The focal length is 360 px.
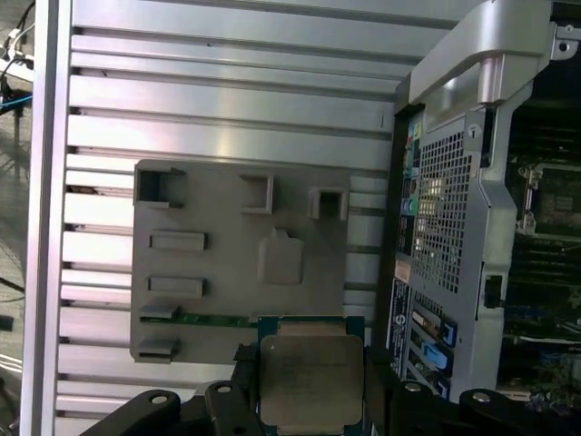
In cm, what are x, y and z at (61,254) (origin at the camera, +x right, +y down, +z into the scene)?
(-23.5, 3.3, 36.5)

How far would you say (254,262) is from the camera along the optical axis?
0.364 m

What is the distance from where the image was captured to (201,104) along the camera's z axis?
1.178 feet

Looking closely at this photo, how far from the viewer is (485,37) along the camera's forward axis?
0.671 feet

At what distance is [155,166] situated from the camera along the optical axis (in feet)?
1.073

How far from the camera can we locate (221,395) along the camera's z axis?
3.91 inches

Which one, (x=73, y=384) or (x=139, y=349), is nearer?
(x=139, y=349)

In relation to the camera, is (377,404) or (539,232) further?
(539,232)

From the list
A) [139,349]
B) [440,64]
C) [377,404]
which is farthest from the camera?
[139,349]

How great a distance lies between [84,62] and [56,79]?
1.27 inches

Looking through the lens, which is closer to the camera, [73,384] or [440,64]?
[440,64]

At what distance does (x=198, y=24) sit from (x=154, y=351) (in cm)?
32.4

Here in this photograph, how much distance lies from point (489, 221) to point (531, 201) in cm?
20.2

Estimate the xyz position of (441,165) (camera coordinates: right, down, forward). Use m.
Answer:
(0.117, -0.044, 0.276)

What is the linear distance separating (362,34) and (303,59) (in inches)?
2.56

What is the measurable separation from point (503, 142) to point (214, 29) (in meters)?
0.285

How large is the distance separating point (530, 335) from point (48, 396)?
0.469 m

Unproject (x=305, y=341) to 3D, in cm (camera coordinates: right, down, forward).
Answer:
(0.6, 4.7, 14.3)

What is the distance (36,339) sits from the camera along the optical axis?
1.199 feet

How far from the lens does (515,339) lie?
306 millimetres

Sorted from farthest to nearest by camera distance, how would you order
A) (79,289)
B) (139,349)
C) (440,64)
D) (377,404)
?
1. (79,289)
2. (139,349)
3. (440,64)
4. (377,404)

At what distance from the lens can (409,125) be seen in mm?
344

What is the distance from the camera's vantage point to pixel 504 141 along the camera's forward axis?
0.220 metres
